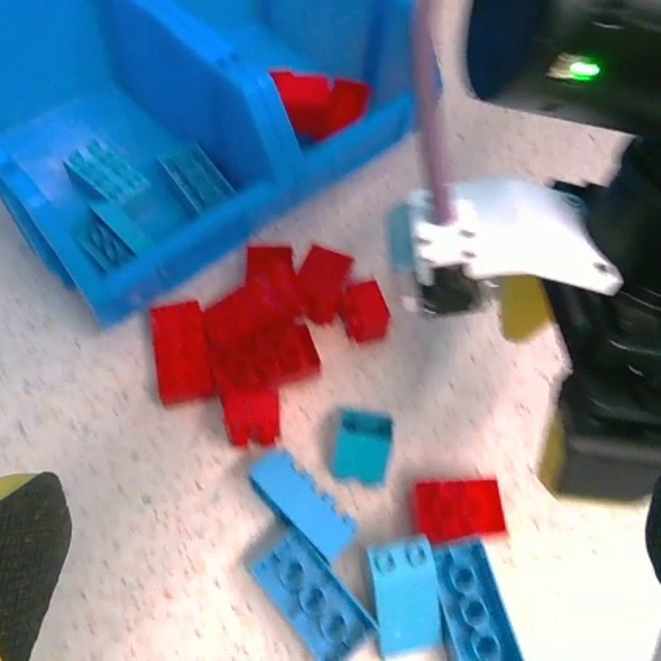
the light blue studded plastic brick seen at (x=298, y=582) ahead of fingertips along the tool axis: 0.136 m.
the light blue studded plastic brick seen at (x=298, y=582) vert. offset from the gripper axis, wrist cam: Down 0.199 m.
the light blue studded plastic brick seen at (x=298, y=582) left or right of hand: Left.
